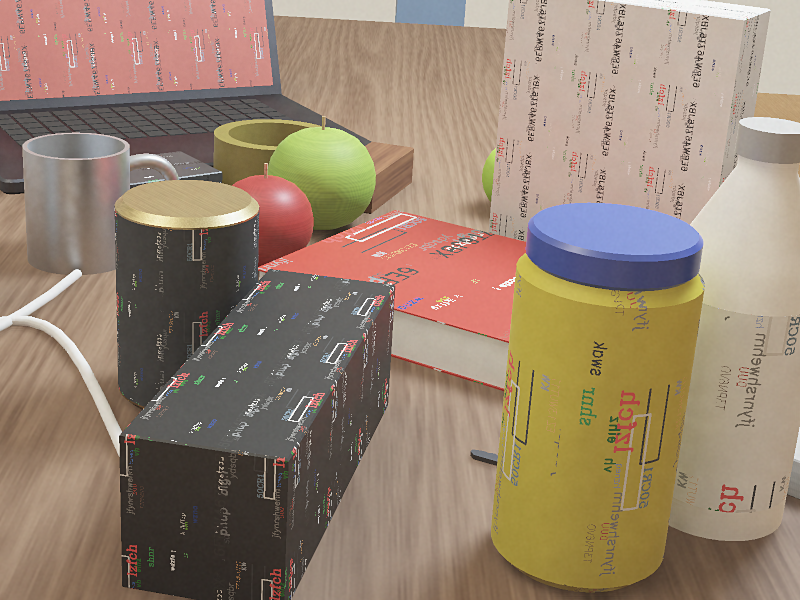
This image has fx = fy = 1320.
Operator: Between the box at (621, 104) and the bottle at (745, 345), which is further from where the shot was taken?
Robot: box
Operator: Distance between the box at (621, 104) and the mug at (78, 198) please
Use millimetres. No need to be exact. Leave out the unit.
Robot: 360
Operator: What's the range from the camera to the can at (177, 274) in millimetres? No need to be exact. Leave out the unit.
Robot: 657
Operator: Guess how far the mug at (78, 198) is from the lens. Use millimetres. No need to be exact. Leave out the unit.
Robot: 856
